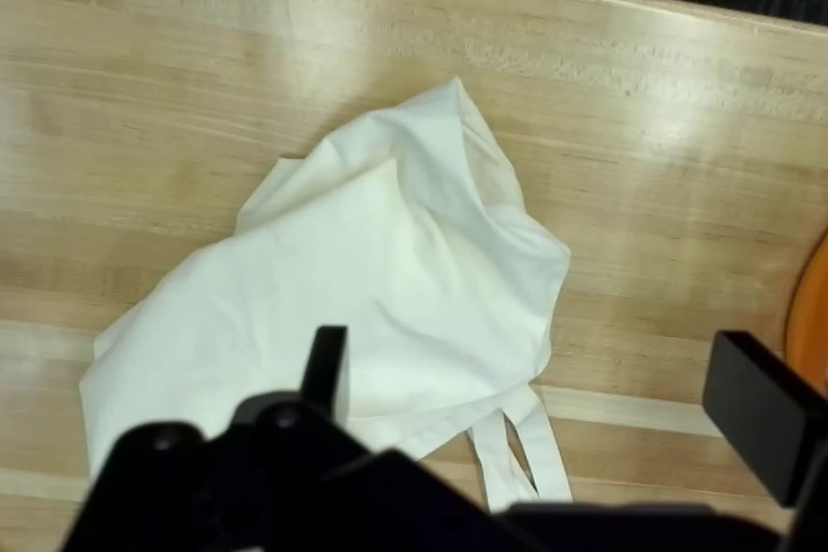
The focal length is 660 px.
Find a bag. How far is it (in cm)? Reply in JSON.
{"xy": [375, 288], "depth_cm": 35.1}
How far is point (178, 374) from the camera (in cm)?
35.8
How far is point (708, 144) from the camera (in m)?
0.41
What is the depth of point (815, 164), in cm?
41.3
